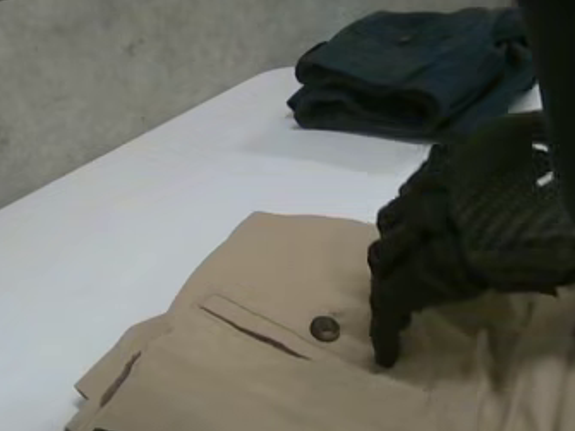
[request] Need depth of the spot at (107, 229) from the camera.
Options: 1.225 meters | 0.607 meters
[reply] 0.607 meters
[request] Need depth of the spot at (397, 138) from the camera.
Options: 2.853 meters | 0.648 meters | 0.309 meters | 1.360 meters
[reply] 0.648 meters
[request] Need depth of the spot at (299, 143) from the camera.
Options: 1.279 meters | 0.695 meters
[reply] 0.695 meters
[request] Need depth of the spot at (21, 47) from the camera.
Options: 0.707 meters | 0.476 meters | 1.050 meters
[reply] 0.707 meters
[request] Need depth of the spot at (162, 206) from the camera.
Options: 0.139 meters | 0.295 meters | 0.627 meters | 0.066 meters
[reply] 0.627 meters
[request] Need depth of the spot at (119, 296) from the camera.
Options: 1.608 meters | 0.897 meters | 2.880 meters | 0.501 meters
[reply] 0.501 meters
